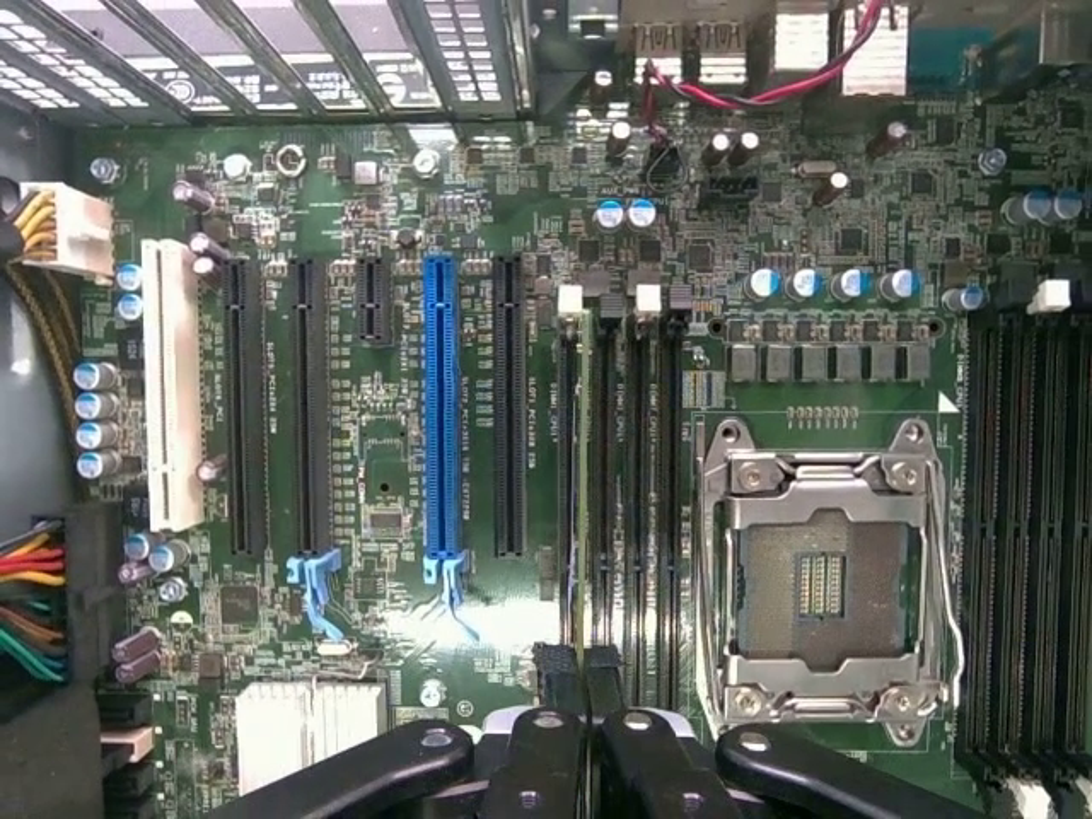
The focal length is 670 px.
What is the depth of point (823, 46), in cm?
17.4
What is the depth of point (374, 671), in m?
0.214
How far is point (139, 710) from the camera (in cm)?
21.3
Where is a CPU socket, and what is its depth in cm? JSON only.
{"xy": [824, 580], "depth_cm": 20.7}
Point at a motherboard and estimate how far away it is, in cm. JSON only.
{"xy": [592, 384], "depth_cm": 20.6}
